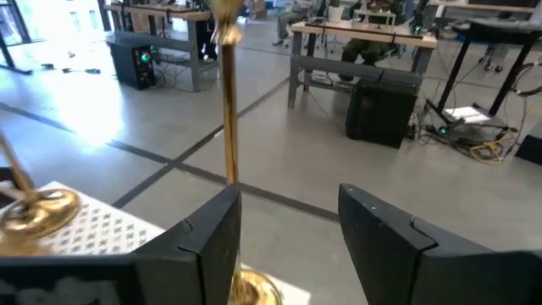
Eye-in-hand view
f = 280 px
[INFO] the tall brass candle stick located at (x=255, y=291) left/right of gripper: left
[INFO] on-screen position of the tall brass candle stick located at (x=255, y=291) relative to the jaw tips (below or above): below
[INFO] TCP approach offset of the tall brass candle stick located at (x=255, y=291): 6.1 cm
